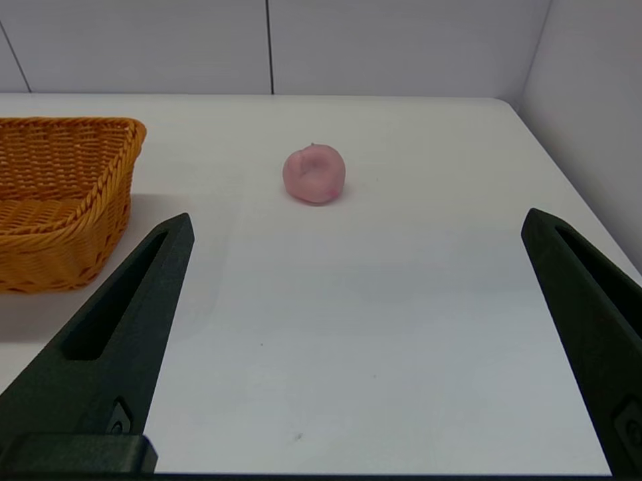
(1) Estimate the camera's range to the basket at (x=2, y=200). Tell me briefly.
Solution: 453 millimeters from the camera.
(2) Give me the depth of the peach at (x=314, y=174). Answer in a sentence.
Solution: I'd estimate 450 millimeters.
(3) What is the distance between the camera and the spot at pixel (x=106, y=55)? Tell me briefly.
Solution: About 661 millimeters from the camera.
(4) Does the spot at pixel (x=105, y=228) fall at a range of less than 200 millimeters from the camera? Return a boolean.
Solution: False
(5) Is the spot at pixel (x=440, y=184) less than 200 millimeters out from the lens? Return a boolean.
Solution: False
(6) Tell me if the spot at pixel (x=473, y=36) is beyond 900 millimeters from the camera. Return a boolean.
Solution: False
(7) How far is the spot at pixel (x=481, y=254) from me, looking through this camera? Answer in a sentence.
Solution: It's roughly 399 millimeters from the lens.
